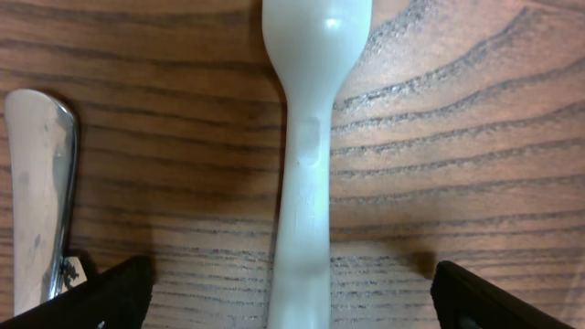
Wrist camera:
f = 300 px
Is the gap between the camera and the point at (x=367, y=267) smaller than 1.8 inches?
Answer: Nope.
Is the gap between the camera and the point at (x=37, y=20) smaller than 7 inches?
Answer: Yep.
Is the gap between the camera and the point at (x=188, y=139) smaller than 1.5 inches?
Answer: Nope.
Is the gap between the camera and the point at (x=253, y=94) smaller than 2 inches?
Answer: Nope.
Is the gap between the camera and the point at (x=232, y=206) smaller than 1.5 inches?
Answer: Nope.
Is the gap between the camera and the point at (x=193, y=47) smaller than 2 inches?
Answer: Nope.
